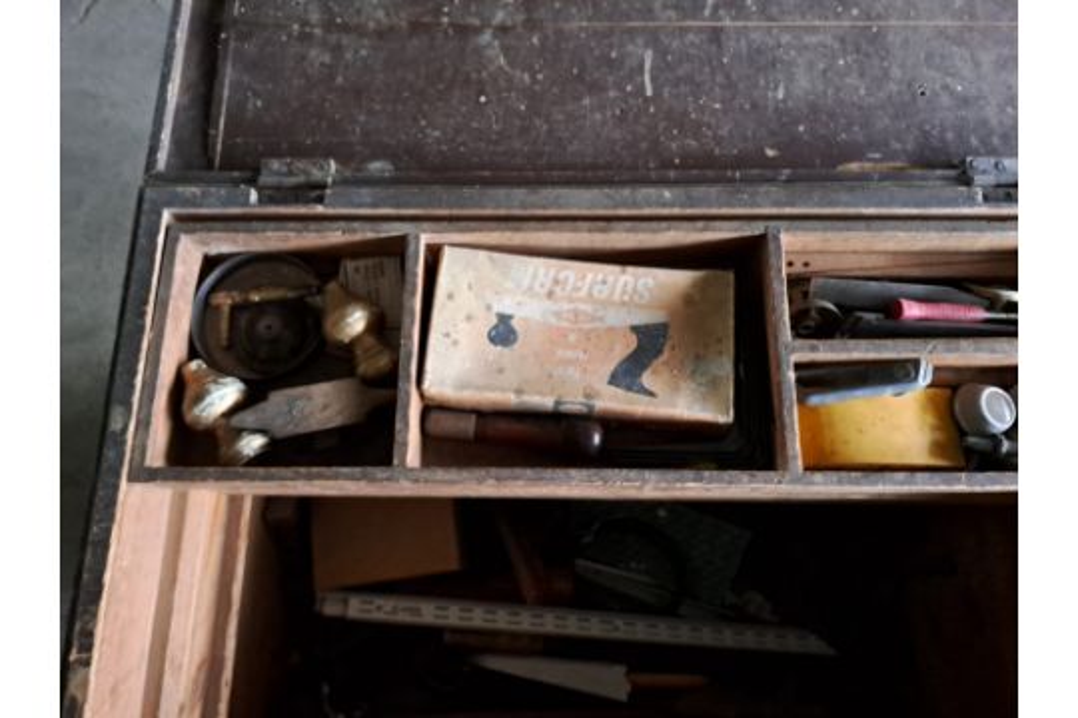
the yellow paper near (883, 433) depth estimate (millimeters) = 687
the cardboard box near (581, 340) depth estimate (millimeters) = 700
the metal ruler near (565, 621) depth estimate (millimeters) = 904
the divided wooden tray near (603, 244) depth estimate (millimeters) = 716
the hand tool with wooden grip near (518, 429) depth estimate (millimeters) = 692
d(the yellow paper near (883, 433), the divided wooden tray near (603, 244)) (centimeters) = 21.8
